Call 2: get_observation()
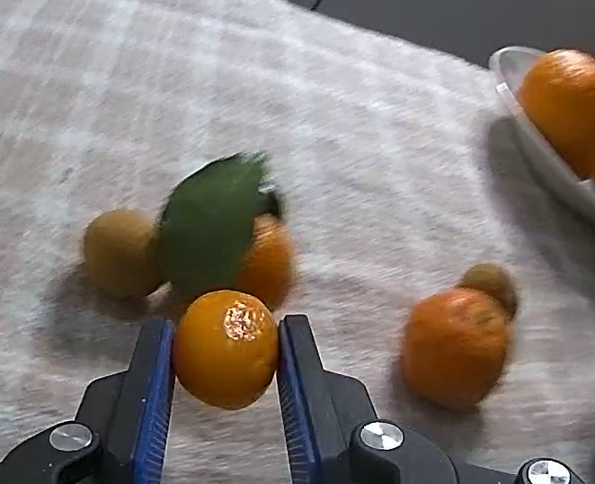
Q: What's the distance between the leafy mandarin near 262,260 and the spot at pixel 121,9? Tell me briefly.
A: Straight line: 7.4 inches.
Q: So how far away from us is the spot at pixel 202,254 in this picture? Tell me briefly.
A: Looks like 5.9 inches.
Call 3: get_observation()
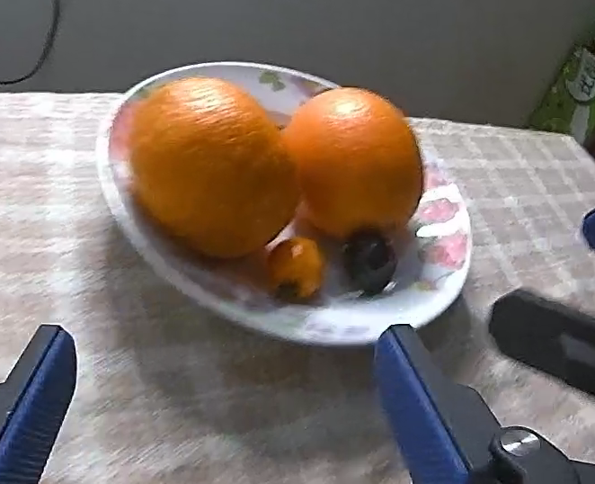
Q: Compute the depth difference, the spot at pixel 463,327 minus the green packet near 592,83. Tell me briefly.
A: Estimated -21.4 inches.
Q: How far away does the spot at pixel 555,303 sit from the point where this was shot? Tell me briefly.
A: Somewhere near 5.0 inches.
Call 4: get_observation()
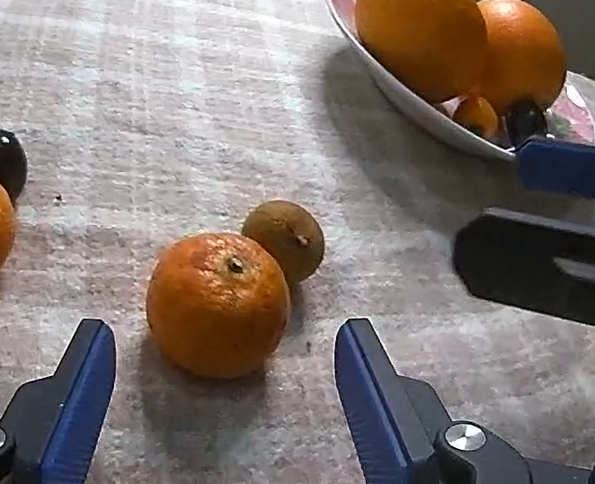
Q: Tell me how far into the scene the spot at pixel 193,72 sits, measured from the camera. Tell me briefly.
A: Around 9.5 inches.
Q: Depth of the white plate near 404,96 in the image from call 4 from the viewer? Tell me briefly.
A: About 9.2 inches from the camera.
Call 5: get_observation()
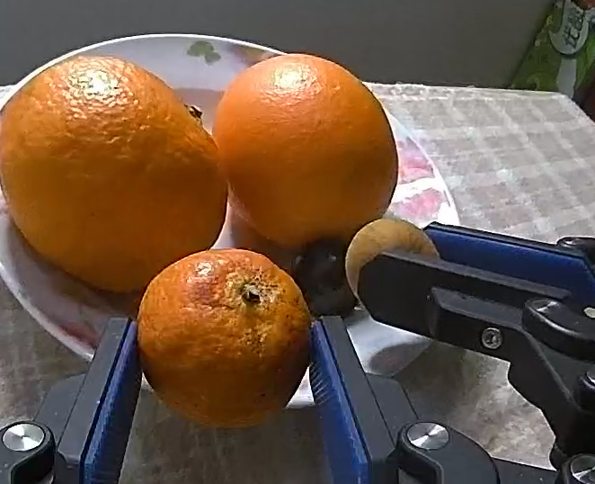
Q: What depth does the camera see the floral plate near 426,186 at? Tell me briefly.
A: 8.8 inches or so.
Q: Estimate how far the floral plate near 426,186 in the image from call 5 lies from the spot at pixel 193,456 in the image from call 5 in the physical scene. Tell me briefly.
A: 5.5 inches or so.
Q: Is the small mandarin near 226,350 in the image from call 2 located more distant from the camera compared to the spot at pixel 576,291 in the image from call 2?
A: No.
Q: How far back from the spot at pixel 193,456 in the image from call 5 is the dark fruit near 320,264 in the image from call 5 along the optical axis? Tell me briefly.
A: My estimate is 0.9 inches.
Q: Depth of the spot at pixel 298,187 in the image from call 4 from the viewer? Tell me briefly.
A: Roughly 8.6 inches.
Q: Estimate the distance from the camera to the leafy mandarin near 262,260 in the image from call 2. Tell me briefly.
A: 6.3 inches, roughly.
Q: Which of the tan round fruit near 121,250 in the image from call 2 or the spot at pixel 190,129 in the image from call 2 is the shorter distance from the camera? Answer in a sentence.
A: It looks like the tan round fruit near 121,250 in the image from call 2 is nearer.
